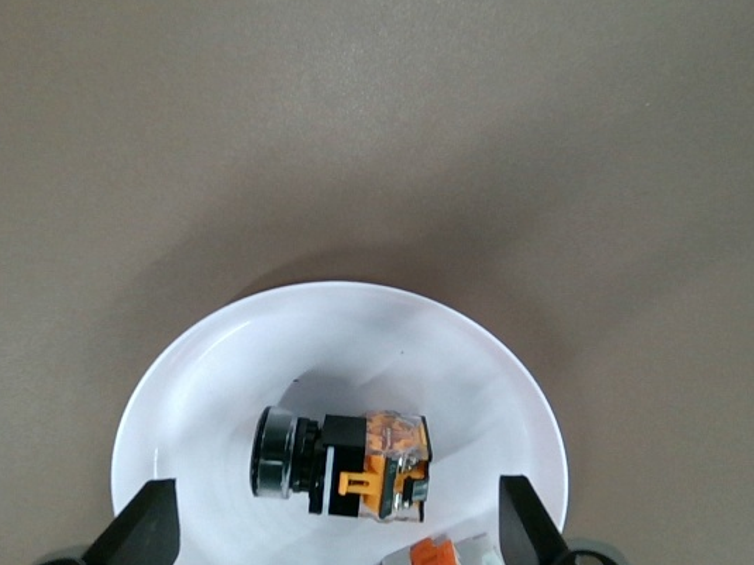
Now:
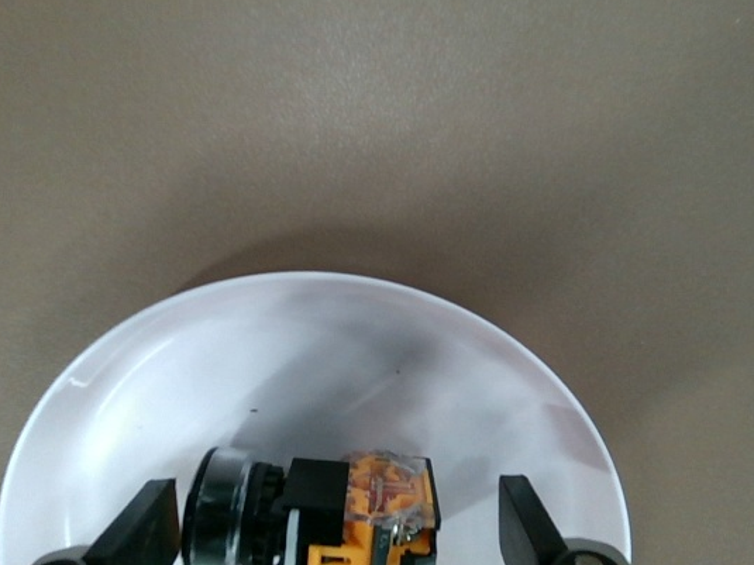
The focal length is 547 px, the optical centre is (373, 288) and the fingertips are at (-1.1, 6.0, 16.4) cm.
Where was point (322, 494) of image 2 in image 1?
[349, 437]
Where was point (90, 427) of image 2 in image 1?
[177, 394]
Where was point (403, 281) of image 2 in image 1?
[406, 287]
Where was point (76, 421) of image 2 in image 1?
[167, 390]
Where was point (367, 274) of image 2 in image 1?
[378, 282]
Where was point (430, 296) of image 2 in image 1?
[427, 299]
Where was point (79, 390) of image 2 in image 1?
[169, 368]
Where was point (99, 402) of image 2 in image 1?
[182, 376]
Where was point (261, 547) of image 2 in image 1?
[307, 474]
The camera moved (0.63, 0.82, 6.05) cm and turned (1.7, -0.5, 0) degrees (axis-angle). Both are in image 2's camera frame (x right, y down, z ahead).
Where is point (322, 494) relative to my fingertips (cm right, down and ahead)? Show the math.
Same point in image 1: (349, 437)
Lens distortion: small
Corrected for the turn = (349, 437) rotated by (-1.7, 0.5, 0) degrees = (354, 455)
Parallax in y = 455 - 494 = -39 px
Pixels from centre = 455 - 288 = 167 px
Depth = (focal length · move down - pixels from centre · move ahead) / parallax = (547 · 0.82 - 167 · 6.05) / (-39) = (448.54 - 1010.35) / (-39) = -561.81 / (-39) = 14.4 cm
Right of the camera = (x - centre x) · depth / focal length = (322 - 373) · 14.4 / 547 = -1.3 cm
Down from the camera = (y - centre y) · depth / focal length = (494 - 288) · 14.4 / 547 = 5.4 cm
Offset = (right, down, depth) - fingertips = (-1.3, 5.4, 14.4) - (-1.1, 6.0, 16.4) = (-0.2, -0.6, -2.0) cm
Between the fingers? yes
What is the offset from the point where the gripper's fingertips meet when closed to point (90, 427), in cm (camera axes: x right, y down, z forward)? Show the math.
Same point in image 1: (177, 394)
Lens distortion: small
Corrected for the turn = (177, 394) rotated by (-1.7, 0.5, 0) degrees = (181, 411)
Parallax in x = 181 - 90 = 91 px
Pixels from centre = 181 - 373 = -192 px
Depth = (focal length · move right - pixels from centre · move ahead) / parallax = (547 · 0.63 - (-192) · 6.05) / 91 = (344.61 - (-1161.6)) / 91 = 1506.21 / 91 = 16.6 cm
Right of the camera = (x - centre x) · depth / focal length = (90 - 373) · 16.6 / 547 = -8.6 cm
Down from the camera = (y - centre y) · depth / focal length = (427 - 288) · 16.6 / 547 = 4.2 cm
Offset = (right, down, depth) - fingertips = (-8.6, 4.2, 16.6) - (-1.1, 6.0, 16.4) = (-7.5, -1.8, 0.2) cm
Between the fingers? no
